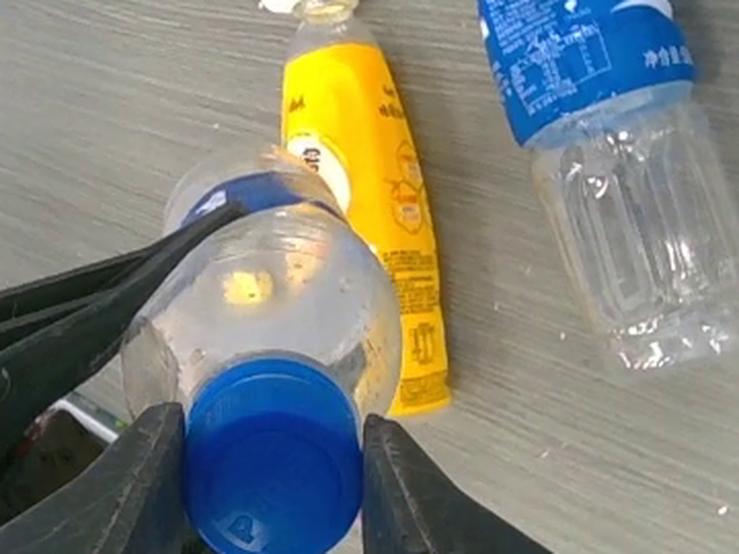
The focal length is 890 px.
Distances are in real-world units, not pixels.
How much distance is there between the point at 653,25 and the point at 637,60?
0.55 inches

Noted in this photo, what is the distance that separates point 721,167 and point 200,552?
22.6 cm

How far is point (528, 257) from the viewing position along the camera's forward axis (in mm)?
406

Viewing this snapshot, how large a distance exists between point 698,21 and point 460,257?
5.53 inches

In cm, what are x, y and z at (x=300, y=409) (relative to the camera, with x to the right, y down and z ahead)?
(-1.1, 2.1, 13.7)

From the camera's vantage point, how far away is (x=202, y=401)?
0.140 metres

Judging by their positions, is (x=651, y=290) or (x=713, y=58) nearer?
(x=651, y=290)

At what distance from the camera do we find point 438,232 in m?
0.434

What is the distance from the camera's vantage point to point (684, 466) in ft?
1.223

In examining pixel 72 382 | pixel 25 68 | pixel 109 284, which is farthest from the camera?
pixel 25 68

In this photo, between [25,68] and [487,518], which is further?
[25,68]

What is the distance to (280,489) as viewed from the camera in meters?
0.137

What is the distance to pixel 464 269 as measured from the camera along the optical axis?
1.400 ft

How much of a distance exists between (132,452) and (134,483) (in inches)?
0.53

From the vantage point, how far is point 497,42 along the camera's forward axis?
34.2 centimetres

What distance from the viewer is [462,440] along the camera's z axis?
0.437m

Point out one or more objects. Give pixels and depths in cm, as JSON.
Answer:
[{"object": "yellow plastic bottle", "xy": [364, 187], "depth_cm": 40.2}, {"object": "big blue label", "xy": [606, 85], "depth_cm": 31.8}]

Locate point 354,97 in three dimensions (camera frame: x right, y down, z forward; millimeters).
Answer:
(-8, -81, 409)
